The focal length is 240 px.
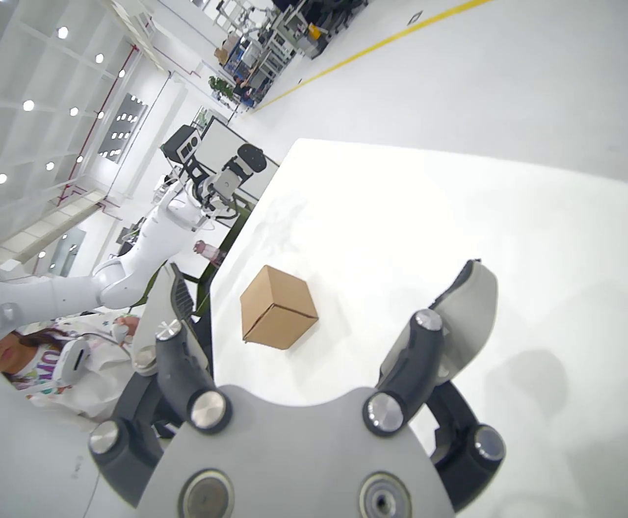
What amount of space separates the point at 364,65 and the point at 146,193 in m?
5.602

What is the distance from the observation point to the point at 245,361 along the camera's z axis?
17.90 inches

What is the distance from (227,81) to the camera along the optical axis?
15.215 ft

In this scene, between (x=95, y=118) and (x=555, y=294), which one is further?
(x=95, y=118)

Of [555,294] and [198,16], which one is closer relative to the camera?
[555,294]

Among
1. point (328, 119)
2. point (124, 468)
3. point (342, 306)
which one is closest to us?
point (124, 468)

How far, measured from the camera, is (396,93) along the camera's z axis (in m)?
1.590

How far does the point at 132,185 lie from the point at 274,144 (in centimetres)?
421.8

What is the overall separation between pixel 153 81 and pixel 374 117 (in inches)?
250.47

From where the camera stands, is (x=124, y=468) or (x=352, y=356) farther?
(x=352, y=356)

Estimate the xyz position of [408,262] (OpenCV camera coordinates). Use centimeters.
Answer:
(11.4, 1.9, 26.6)

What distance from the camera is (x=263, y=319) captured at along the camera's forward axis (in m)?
0.312

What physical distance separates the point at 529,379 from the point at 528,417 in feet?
0.081

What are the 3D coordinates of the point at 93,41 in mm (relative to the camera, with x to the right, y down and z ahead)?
(-4490, -4240, 4279)

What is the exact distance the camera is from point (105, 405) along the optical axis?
0.737 metres

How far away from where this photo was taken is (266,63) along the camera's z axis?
4.189 meters

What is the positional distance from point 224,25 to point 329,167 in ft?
19.267

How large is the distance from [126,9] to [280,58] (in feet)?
9.616

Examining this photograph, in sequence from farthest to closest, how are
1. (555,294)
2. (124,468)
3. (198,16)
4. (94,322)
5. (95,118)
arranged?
(95,118) > (198,16) > (94,322) > (555,294) > (124,468)

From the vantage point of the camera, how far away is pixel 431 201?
273 millimetres

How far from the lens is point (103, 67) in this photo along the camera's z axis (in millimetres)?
4974

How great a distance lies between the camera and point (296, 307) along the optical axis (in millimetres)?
328

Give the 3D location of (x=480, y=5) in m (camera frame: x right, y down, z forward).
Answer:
(1.082, -1.512, 1.294)
